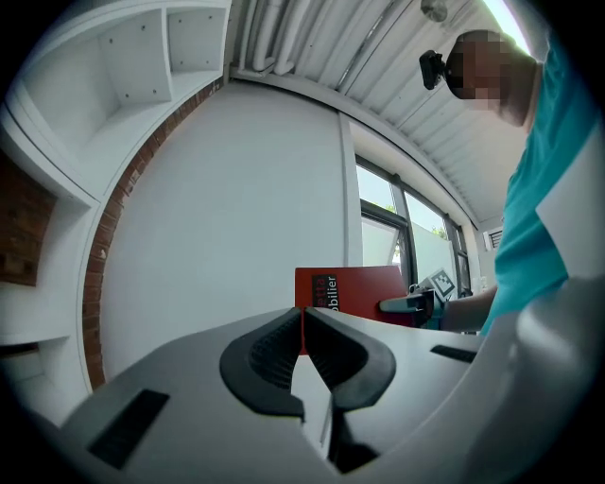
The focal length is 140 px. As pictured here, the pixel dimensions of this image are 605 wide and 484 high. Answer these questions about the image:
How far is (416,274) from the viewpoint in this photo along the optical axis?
1146 mm

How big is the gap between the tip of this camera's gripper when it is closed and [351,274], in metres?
0.21

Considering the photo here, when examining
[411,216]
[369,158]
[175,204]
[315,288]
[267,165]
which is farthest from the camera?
[411,216]

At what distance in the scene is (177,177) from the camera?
1.582ft

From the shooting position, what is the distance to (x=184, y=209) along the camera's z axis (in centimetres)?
46.9

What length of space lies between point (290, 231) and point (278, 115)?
85.1cm

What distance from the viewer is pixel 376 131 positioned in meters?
1.19

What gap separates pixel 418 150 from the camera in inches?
50.80

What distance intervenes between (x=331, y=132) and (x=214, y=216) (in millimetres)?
1006

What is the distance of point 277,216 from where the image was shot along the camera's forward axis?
1.946 feet

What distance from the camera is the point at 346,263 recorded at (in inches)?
25.04

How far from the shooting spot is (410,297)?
0.24 metres

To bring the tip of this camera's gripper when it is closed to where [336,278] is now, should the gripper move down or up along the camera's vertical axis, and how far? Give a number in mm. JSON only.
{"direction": "down", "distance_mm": 26}

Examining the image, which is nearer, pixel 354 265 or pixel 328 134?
pixel 354 265

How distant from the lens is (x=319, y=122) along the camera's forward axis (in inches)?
35.84

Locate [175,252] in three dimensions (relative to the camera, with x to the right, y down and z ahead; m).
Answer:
(-0.470, 0.046, 0.423)

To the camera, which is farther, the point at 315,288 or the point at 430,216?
the point at 430,216

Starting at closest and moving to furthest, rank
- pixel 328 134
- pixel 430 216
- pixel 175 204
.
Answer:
pixel 175 204 → pixel 328 134 → pixel 430 216

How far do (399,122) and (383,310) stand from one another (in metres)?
1.99

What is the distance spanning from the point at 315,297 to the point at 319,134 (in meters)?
1.04

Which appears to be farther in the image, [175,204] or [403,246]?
[403,246]

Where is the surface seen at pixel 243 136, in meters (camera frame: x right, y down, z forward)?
(-0.325, -0.573, 0.649)

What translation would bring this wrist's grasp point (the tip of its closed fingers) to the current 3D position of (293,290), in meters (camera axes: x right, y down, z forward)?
(-0.042, 0.142, 0.422)

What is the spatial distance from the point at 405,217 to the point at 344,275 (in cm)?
152.2

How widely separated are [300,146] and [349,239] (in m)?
0.62

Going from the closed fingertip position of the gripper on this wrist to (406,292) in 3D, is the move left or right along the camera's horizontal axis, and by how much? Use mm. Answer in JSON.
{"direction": "right", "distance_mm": 224}

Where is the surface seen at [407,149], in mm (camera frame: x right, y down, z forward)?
(1240, -1068, 1279)
